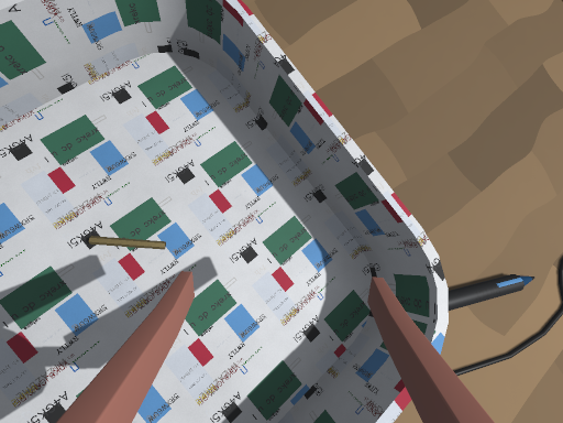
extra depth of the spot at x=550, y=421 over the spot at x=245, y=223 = 3.5 cm
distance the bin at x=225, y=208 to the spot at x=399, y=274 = 13.3 cm
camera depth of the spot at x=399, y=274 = 20.5 cm
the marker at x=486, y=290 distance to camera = 25.0 cm
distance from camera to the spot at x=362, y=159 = 17.6 cm
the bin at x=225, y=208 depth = 22.4 cm
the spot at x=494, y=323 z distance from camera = 26.4 cm
